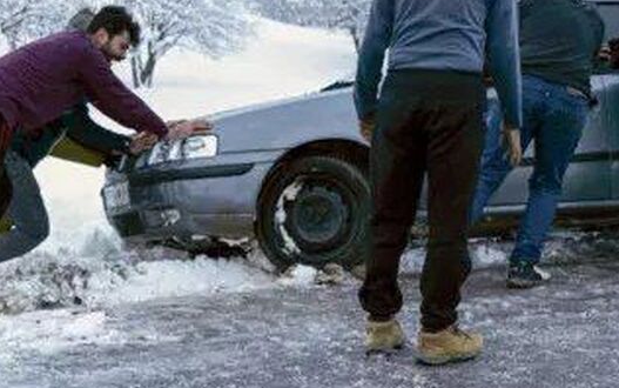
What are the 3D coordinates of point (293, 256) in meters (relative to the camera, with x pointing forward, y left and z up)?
(6.64, 0.09, -0.34)

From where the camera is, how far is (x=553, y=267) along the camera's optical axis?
6.88m

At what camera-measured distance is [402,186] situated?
4.61 metres

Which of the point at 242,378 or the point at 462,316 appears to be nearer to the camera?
the point at 242,378

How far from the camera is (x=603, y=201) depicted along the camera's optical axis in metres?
6.94

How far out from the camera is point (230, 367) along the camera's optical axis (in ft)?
14.8

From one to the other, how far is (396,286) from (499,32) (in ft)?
3.46

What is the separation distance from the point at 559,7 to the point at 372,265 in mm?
2347

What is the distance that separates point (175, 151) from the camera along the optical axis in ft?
21.8

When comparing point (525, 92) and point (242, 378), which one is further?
point (525, 92)

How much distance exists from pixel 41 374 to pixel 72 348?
0.42m

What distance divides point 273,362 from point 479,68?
1348mm

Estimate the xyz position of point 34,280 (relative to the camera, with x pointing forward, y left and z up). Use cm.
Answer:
(626, 139, -43)

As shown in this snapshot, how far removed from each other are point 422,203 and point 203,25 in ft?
160

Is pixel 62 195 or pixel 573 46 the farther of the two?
pixel 62 195

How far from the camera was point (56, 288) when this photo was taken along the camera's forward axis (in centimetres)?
614

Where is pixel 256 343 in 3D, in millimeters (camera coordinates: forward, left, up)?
(4915, 210, -598)

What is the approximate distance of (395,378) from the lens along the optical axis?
4.30m

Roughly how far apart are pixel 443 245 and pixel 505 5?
0.95m

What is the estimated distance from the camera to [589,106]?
638 centimetres

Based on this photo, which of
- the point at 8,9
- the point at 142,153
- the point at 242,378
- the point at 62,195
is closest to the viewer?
the point at 242,378

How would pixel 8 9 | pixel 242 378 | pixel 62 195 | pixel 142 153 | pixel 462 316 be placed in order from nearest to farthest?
pixel 242 378, pixel 462 316, pixel 142 153, pixel 62 195, pixel 8 9

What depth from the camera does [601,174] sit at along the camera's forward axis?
6943 millimetres
